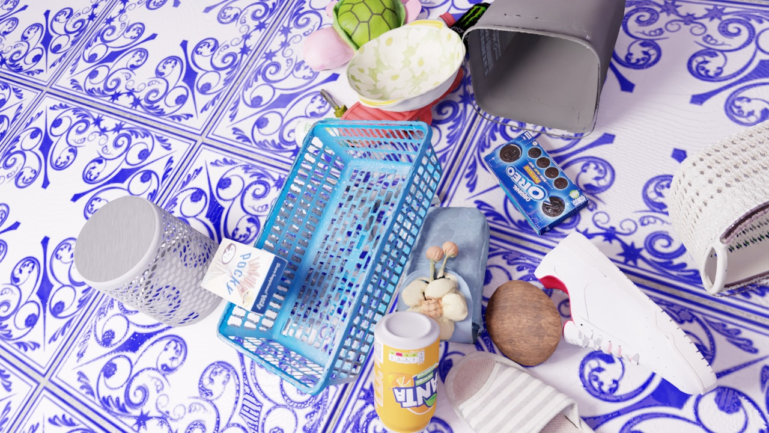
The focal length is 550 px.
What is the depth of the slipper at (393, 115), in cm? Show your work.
Edge pixels: (340, 119), (462, 78)
True span parallel to the image plane: about 21.4 cm
Span in pixels = sqrt((462 - 340)^2 + (119 - 78)^2) = 129 px
Distance from the camera = focal length * true span / span in pixels = 550 * 21.4 / 129 = 91.2 cm
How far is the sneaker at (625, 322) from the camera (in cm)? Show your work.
Edge pixels: (551, 250), (703, 393)
True span parallel to the image plane: about 25.7 cm
Span in pixels = sqrt((703 - 551)^2 + (393 - 250)^2) = 209 px
Distance from the camera = focal length * true span / span in pixels = 550 * 25.7 / 209 = 67.6 cm
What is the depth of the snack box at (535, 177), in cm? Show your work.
Edge pixels: (500, 145), (562, 221)
True span parallel to the image plane: about 14.4 cm
Span in pixels = sqrt((562 - 500)^2 + (221 - 145)^2) = 98 px
Distance from the camera = focal length * true span / span in pixels = 550 * 14.4 / 98 = 80.8 cm
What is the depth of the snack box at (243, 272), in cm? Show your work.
Edge pixels: (211, 260), (275, 290)
True span parallel to the image plane: about 10.1 cm
Span in pixels = sqrt((275 - 211)^2 + (290 - 260)^2) = 71 px
Distance from the camera = focal length * true span / span in pixels = 550 * 10.1 / 71 = 78.2 cm
